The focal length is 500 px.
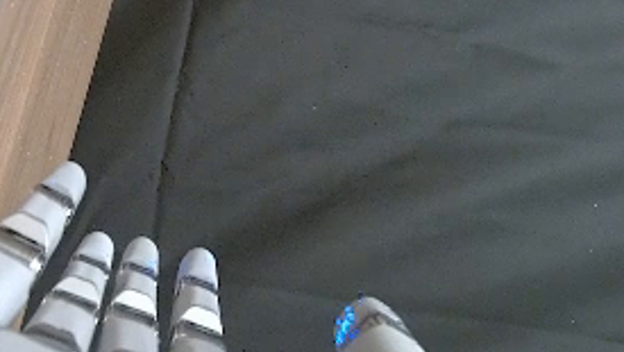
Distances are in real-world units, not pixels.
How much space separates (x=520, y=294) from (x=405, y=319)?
0.14 metres

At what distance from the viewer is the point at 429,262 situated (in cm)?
59.6

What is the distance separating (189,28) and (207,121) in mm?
93

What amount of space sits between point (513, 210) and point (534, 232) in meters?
0.03

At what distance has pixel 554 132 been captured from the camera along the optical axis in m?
0.66

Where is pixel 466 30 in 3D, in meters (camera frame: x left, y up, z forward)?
(-0.156, 0.142, 0.641)

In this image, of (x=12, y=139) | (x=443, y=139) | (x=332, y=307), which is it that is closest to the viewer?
(x=12, y=139)

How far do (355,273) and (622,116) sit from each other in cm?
35.2

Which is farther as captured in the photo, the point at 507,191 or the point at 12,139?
the point at 507,191

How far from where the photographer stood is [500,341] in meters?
0.61

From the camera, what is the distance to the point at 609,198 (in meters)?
0.68

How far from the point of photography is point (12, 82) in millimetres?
269

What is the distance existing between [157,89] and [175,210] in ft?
0.39

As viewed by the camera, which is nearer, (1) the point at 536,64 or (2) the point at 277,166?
(2) the point at 277,166

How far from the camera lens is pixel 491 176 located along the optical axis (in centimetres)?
63.2

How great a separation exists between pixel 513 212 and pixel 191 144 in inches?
14.34

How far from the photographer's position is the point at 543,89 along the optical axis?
0.66m

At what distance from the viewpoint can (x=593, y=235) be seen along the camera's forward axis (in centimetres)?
66.6

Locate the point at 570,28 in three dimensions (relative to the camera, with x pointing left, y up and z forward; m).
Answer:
(-0.271, 0.145, 0.683)

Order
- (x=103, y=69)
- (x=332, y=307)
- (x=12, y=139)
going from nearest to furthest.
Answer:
(x=12, y=139) → (x=103, y=69) → (x=332, y=307)

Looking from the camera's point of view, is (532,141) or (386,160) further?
(532,141)

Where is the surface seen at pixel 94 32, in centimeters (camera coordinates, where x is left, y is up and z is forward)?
(20.0, 12.2, 44.4)

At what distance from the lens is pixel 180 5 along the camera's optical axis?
0.54 metres
